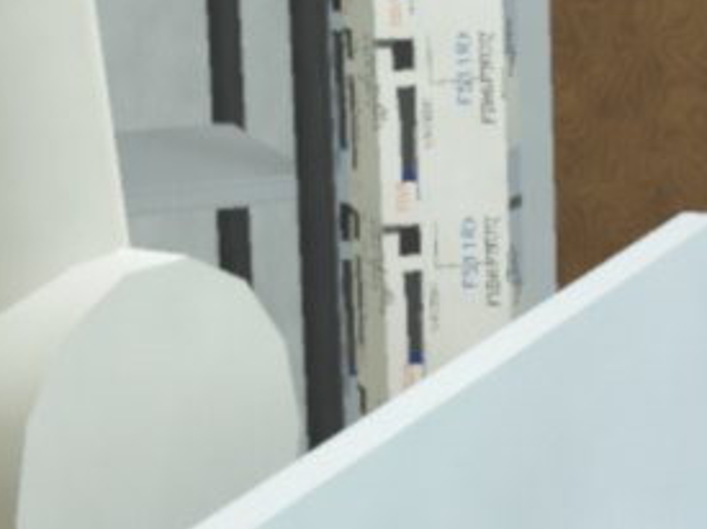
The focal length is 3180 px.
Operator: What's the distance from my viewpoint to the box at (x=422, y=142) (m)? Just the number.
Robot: 1.084
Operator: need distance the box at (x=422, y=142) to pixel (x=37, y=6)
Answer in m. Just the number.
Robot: 0.362
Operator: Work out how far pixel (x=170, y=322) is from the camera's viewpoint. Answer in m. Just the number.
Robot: 0.759
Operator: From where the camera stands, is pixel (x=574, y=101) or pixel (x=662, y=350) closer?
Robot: pixel (x=662, y=350)
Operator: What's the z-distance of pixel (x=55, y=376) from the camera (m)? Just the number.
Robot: 0.728
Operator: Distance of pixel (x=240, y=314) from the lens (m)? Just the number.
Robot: 0.780
